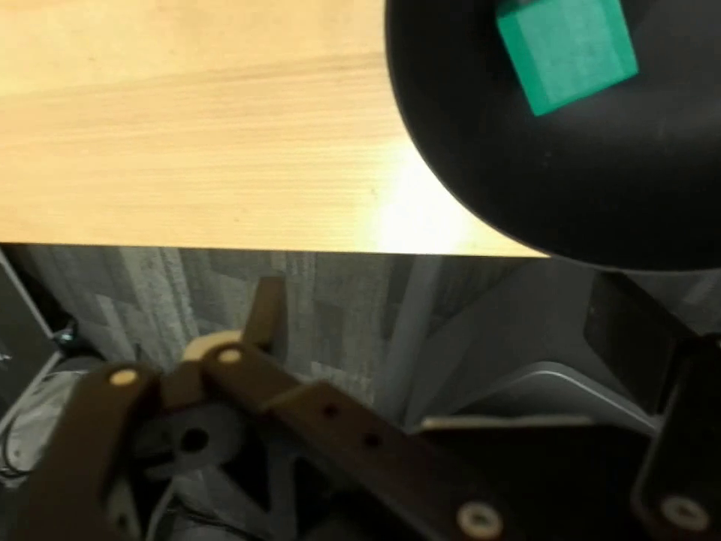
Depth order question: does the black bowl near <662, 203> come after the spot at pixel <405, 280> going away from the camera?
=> no
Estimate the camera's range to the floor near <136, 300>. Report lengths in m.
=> 2.272 metres
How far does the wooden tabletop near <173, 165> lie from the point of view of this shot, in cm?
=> 33.9 centimetres
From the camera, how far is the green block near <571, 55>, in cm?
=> 19.6 centimetres
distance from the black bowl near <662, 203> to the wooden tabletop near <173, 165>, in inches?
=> 10.5 inches
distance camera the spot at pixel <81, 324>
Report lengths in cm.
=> 260.4 centimetres
